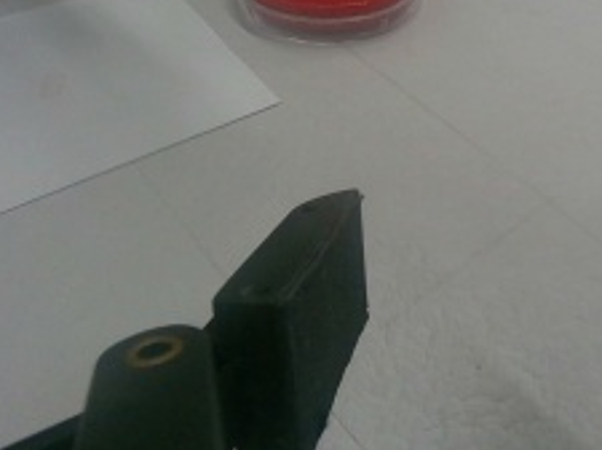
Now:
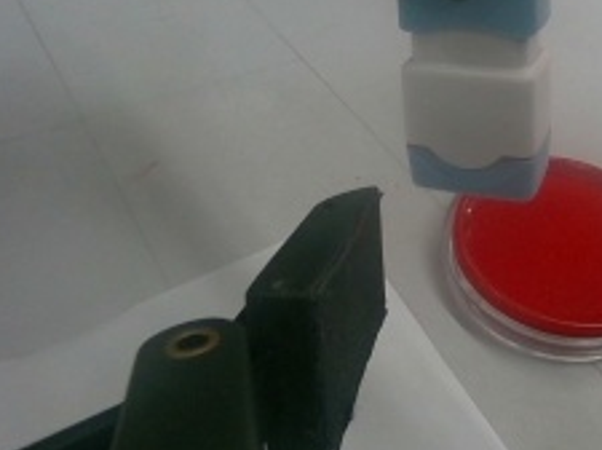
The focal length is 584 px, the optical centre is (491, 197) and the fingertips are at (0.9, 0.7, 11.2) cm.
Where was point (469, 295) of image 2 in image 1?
[252, 7]
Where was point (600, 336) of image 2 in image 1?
[359, 14]
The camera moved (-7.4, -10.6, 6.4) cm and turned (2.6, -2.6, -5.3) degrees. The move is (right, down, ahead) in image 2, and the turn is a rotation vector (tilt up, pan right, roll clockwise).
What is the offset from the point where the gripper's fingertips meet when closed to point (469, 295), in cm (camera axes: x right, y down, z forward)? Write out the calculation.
Same point in image 1: (252, 7)
Lens distortion: small
With the camera's turn undone = (252, 7) rotated by (-2.6, 2.6, 5.3) degrees = (302, 19)
Shift in y = 19 - 295 = -276 px
Pixels from centre = 19 - 197 = -178 px
Depth = (focal length * move down - pixels from centre * move ahead) / shift = (584 * (-10.6) - (-178) * 6.4) / (-276) = (-6190.4 - (-1139.2)) / (-276) = -5051.2 / (-276) = 18.3 cm
Right of the camera = (x - centre x) * depth / focal length = (469 - 491) * 18.3 / 584 = -0.7 cm
Down from the camera = (y - centre y) * depth / focal length = (295 - 197) * 18.3 / 584 = 3.1 cm
Offset = (right, down, depth) - fingertips = (-0.7, 3.1, 18.3) - (0.9, 0.7, 11.2) = (-1.6, 2.4, 7.1) cm
Between the fingers? no
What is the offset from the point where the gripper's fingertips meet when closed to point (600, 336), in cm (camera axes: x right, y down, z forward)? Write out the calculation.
Same point in image 1: (359, 14)
Lens distortion: small
With the camera's turn undone = (359, 14) rotated by (-2.6, 2.6, 5.3) degrees = (404, 34)
Shift in y = 34 - 336 = -302 px
Pixels from centre = 34 - 197 = -163 px
Depth = (focal length * move down - pixels from centre * move ahead) / shift = (584 * (-10.6) - (-163) * 6.4) / (-302) = (-6190.4 - (-1043.2)) / (-302) = -5147.2 / (-302) = 17.0 cm
Right of the camera = (x - centre x) * depth / focal length = (600 - 491) * 17.0 / 584 = 3.2 cm
Down from the camera = (y - centre y) * depth / focal length = (336 - 197) * 17.0 / 584 = 4.0 cm
Offset = (right, down, depth) - fingertips = (3.2, 4.0, 17.0) - (0.9, 0.7, 11.2) = (2.3, 3.3, 5.8) cm
Between the fingers? no
